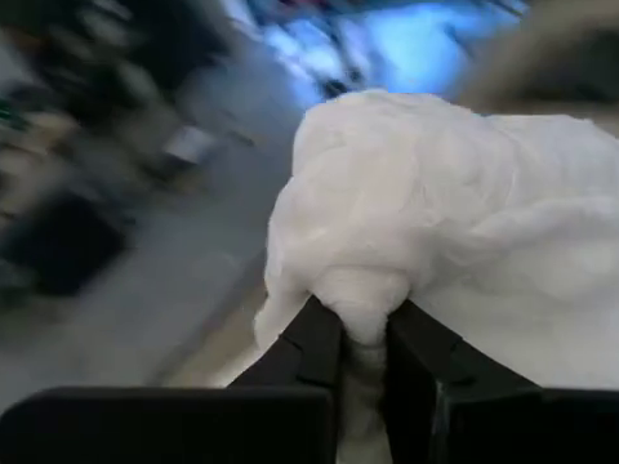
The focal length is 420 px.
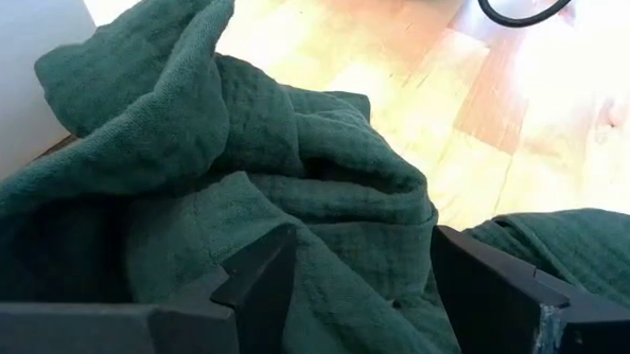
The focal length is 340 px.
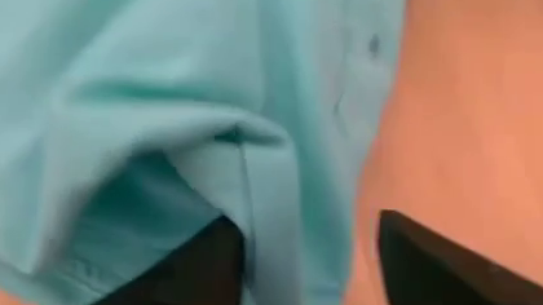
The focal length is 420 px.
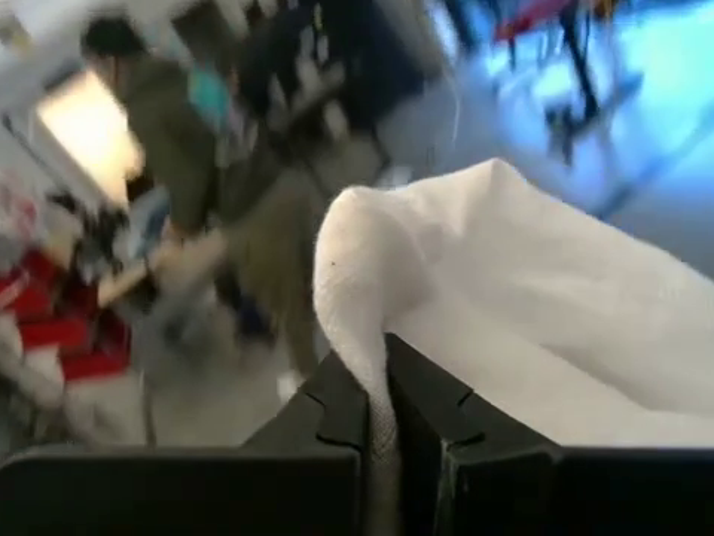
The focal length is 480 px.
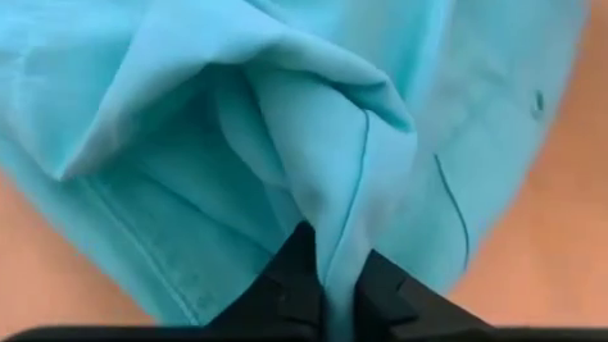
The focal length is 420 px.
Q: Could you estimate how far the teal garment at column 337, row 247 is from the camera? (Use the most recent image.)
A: ~0.09 meters
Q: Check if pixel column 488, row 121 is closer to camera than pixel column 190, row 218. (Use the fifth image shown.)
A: no
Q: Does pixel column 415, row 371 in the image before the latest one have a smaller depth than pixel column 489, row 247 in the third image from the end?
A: yes
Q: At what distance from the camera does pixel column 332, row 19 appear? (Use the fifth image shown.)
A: ~0.13 meters
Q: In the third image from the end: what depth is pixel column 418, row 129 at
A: ~0.22 meters
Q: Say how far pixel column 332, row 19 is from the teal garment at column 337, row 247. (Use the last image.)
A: ~0.08 meters
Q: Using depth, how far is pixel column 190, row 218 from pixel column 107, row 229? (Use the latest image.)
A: ~0.03 meters
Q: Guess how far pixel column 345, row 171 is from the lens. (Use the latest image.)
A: ~0.10 meters
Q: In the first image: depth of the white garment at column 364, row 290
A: ~0.09 meters
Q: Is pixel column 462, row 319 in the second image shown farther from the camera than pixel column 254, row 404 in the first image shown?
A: yes
